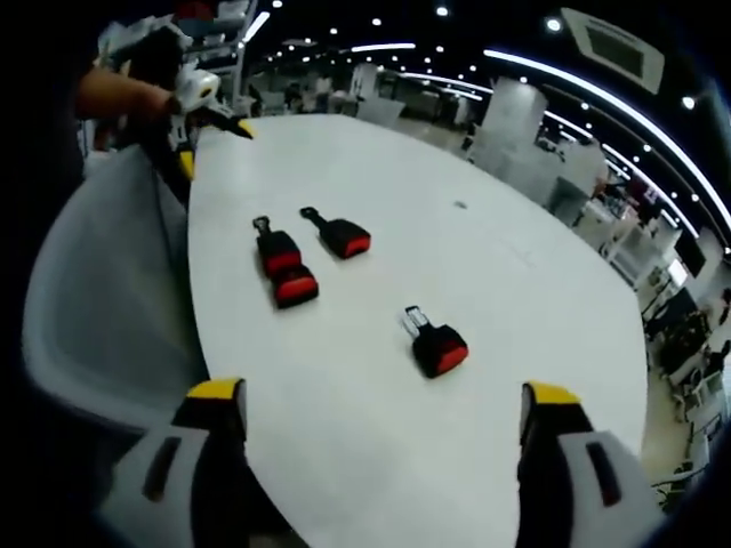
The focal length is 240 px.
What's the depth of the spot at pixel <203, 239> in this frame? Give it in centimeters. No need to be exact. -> Roughly 32 cm from the viewpoint.
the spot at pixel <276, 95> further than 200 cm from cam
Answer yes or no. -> yes
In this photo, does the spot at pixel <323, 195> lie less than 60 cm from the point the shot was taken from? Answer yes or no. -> yes
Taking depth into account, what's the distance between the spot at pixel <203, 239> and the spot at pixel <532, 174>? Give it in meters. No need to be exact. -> Looks like 1.40 m.
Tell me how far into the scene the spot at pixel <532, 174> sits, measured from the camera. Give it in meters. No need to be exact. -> 0.99 m from the camera.
